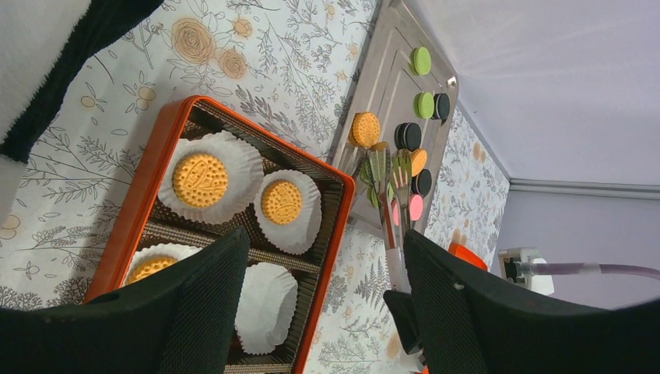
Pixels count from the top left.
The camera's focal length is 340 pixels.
direction to move the orange box near (x=152, y=226) to reach the metal tray near (x=388, y=87), left or right: right
The side of the image the metal tray near (x=388, y=87) must move toward to reach the pleated white paper liner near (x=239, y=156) is the left.
the metal tray near (x=388, y=87) is the destination; in depth from the camera, the orange box near (x=152, y=226) goes farther
the metal tray near (x=388, y=87) is the destination; in depth from the camera, the pleated white paper liner goes farther
In this shot, the vertical image direction of the metal tray near (x=388, y=87) with respect to the orange box near (x=152, y=226) is up.
